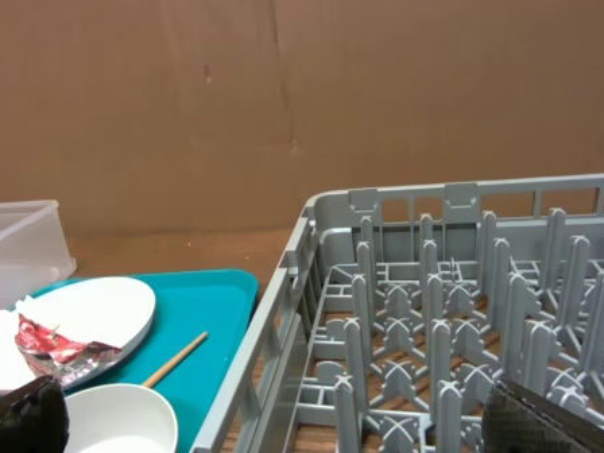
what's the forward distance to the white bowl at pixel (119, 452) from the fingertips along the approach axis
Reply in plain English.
5.8 inches.
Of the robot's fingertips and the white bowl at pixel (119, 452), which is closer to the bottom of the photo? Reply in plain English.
The white bowl at pixel (119, 452) is closer to the bottom edge than the robot's fingertips.
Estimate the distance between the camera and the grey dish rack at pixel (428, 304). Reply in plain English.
The camera is 12.2 inches from the grey dish rack.
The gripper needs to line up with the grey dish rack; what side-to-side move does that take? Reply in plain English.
Roughly 4.3 inches right for the grey dish rack.
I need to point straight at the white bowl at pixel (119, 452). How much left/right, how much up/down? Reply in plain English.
Move 4.4 inches left and 7.8 inches down to align with the white bowl at pixel (119, 452).
